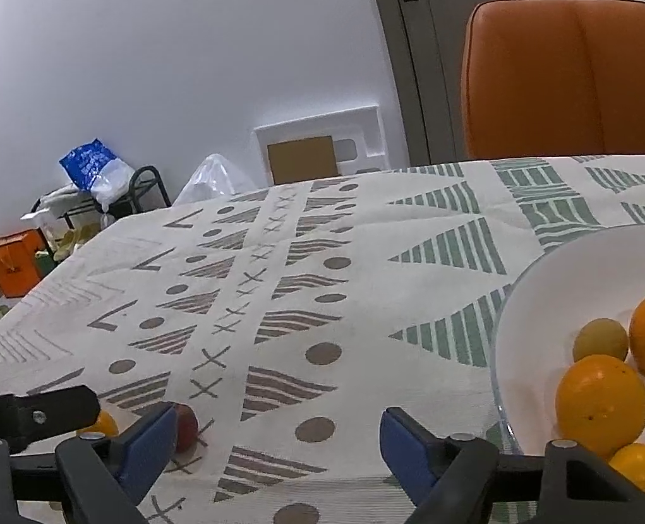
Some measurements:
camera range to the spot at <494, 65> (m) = 0.57
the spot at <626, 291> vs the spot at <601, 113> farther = spot at <601, 113>
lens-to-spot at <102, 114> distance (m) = 1.75
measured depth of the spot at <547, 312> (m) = 0.20
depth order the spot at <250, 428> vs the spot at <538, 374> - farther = spot at <250, 428>
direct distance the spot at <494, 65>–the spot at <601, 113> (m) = 0.20
